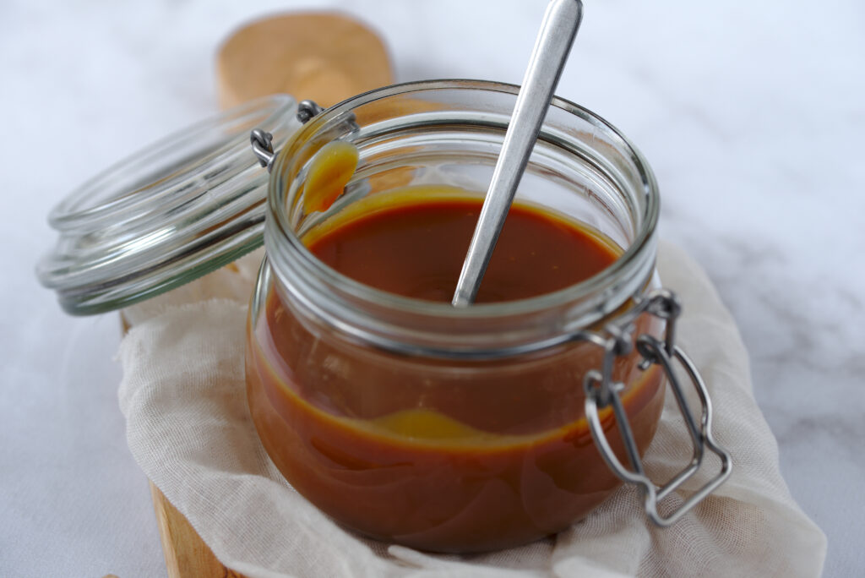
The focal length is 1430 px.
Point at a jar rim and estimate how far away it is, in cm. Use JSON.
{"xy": [441, 308], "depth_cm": 30.4}
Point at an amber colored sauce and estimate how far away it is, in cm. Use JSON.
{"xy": [440, 410], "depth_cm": 31.8}
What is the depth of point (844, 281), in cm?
49.9
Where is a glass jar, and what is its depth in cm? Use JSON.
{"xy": [390, 356], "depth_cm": 31.7}
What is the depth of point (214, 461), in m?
0.371
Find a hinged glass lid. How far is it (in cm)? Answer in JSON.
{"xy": [166, 212], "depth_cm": 40.3}
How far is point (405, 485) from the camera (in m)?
0.328
